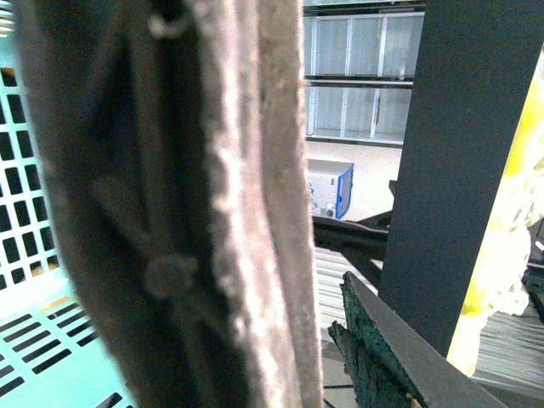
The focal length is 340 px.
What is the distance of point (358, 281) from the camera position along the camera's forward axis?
0.092 meters

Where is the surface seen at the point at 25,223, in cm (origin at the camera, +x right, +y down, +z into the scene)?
(-19.6, 1.2, 26.9)

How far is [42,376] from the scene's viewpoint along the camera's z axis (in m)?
0.240

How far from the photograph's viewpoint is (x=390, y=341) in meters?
0.070

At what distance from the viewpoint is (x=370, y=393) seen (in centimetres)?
7.9

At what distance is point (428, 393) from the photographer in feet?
0.191

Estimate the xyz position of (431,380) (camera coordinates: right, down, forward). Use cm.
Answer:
(2.9, 3.1, 6.1)

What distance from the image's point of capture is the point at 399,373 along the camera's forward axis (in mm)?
66

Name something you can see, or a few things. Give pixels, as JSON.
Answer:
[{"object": "handle", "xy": [212, 212]}]

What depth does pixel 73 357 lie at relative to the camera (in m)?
0.252

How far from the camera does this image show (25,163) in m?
0.254
